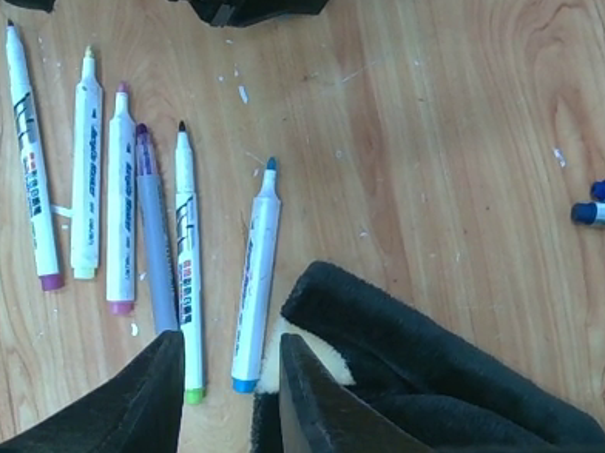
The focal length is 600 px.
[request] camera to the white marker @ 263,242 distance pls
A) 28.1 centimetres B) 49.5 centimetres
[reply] A
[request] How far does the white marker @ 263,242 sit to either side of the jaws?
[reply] right by 0.9 centimetres
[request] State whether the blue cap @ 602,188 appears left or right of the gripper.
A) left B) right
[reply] B
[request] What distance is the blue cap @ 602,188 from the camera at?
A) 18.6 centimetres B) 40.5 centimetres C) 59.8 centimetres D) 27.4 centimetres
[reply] D
